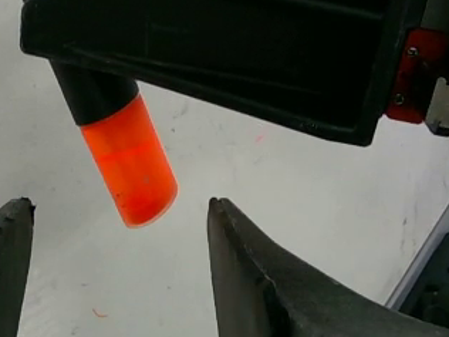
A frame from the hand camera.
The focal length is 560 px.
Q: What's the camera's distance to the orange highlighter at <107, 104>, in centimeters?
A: Looks like 13.9 cm.
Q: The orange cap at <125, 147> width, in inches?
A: It's about 0.7 in across.
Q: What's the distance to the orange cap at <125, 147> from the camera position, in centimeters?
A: I'd estimate 14.3 cm.
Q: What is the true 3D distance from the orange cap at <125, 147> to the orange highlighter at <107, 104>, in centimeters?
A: Approximately 1.2 cm.
